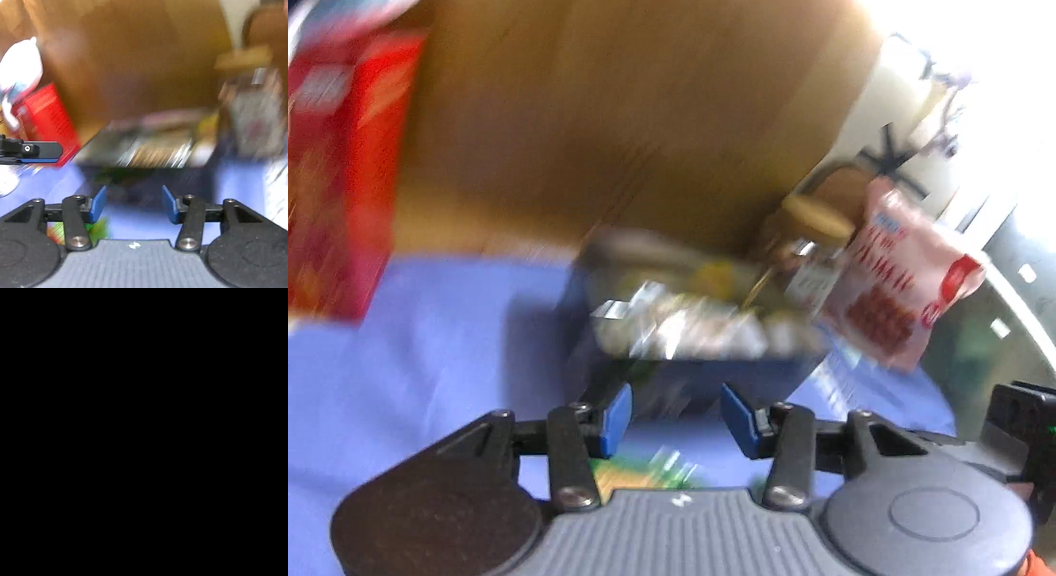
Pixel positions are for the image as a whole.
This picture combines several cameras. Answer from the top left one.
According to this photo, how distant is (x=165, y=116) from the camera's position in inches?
12.04

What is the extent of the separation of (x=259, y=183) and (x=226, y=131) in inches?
3.89

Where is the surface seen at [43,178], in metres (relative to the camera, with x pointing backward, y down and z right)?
(-0.386, 0.083, -0.237)

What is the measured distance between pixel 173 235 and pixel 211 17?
1.022ft

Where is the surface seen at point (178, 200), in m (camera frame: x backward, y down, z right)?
(-0.099, 0.031, 0.019)

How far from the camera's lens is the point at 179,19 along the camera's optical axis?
0.247 m

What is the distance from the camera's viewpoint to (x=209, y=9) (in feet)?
0.715

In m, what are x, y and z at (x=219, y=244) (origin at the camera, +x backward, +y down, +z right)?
(-0.052, 0.033, 0.026)

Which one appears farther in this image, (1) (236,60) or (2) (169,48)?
(2) (169,48)

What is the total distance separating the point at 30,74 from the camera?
354 mm

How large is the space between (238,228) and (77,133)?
0.491 meters

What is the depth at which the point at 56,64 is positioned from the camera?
1.304 feet

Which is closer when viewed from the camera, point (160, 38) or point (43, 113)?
point (160, 38)

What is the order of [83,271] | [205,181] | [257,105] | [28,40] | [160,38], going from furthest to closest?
[28,40], [160,38], [257,105], [205,181], [83,271]

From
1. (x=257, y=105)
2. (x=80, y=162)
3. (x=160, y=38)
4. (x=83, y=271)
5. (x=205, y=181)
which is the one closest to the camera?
(x=83, y=271)

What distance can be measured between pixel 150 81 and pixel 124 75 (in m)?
0.056

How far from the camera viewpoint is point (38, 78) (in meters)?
0.384

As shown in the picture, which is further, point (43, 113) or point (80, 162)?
point (43, 113)

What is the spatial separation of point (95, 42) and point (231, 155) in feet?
1.083

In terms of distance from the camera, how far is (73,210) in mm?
77

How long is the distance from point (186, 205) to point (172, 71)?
0.280 m

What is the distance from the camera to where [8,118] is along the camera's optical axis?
0.344m

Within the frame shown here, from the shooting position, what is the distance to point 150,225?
213mm
